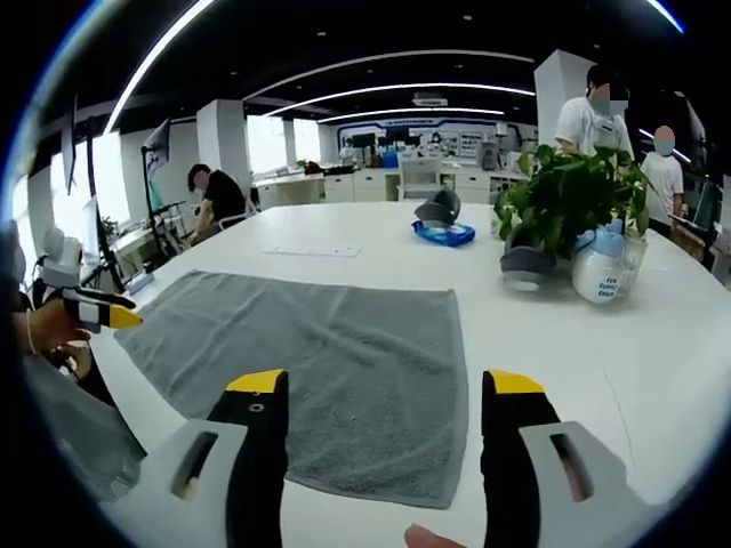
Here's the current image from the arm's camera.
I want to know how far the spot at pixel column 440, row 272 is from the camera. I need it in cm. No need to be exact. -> 48
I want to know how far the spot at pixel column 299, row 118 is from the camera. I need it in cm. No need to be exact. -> 577
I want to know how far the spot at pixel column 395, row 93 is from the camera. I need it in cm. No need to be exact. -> 498
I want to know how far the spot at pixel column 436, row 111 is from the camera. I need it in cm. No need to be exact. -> 532
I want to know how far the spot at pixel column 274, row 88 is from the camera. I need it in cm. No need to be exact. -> 389
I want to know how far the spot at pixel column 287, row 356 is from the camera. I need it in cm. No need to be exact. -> 29
